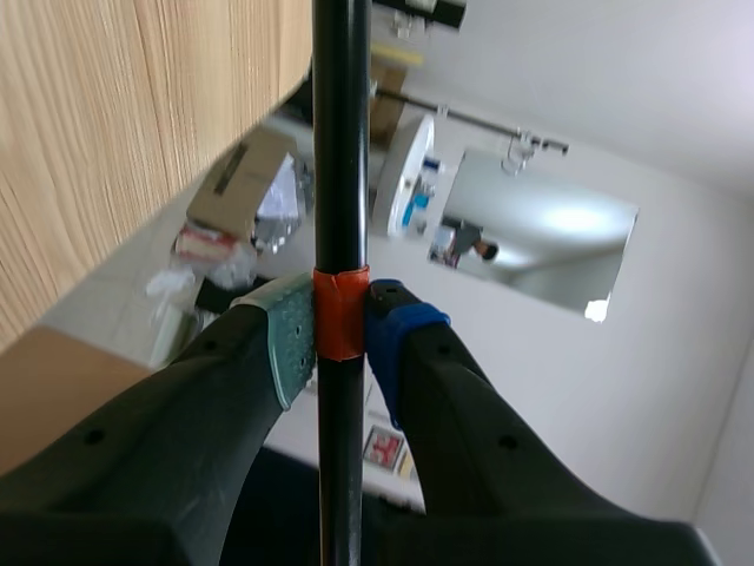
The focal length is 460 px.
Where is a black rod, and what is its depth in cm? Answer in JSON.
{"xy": [339, 142], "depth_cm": 10.5}
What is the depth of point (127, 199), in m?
0.256
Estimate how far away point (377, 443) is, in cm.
226.0
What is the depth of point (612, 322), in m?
2.224
